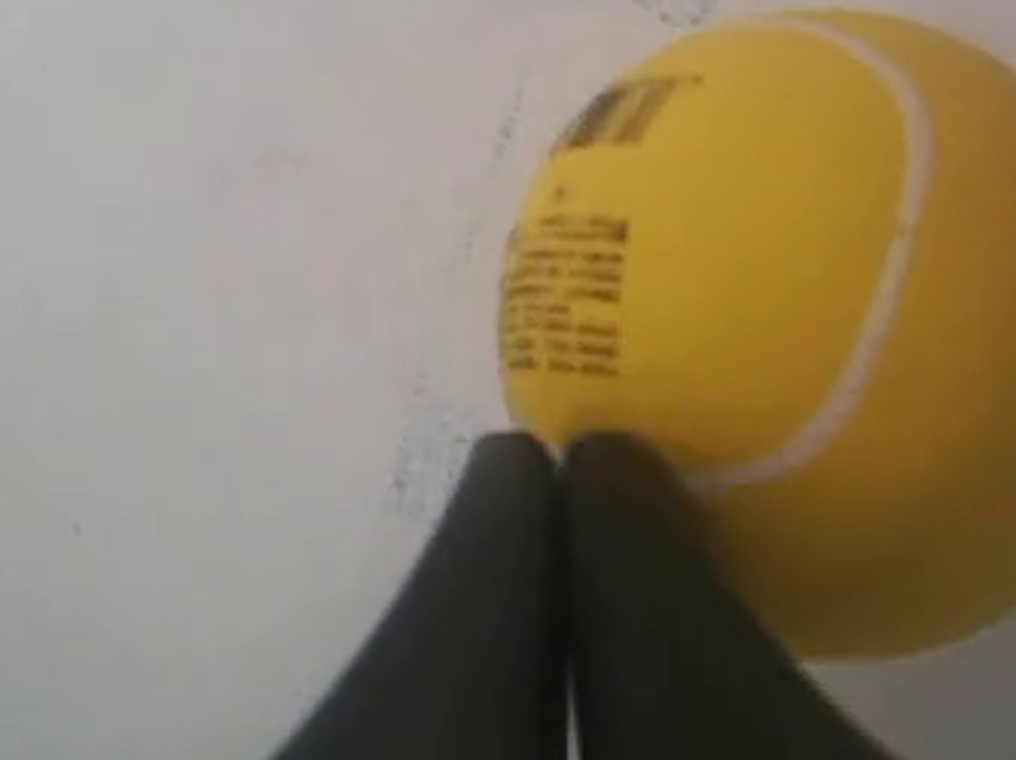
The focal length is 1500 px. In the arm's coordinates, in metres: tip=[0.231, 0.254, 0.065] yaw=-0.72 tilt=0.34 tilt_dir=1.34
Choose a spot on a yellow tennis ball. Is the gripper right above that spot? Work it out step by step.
Yellow tennis ball: at (843, 328)
Where the gripper would land: (593, 486)
Gap right in the picture ≈ 0.024 m
Gap up in the picture ≈ 0.025 m
Picture right, in the arm's axes = (cos(yaw), sin(yaw)) = (cos(-0.72), sin(-0.72)) = (0.752, -0.659)
Picture up, in the arm's axes = (-sin(yaw), cos(yaw)) = (0.659, 0.752)
Move = gap right · picture right + gap up · picture up = 0.024 · (0.752, -0.659) + 0.025 · (0.659, 0.752) = (0.035, 0.003) m
Target = tip + move = (0.231, 0.254) + (0.035, 0.003) = (0.266, 0.257) m
Length of the move = √(0.035² + 0.003²) = 0.035 m
Lined up (within 0.02 m)? 0.035 ≥ 0.02, so no
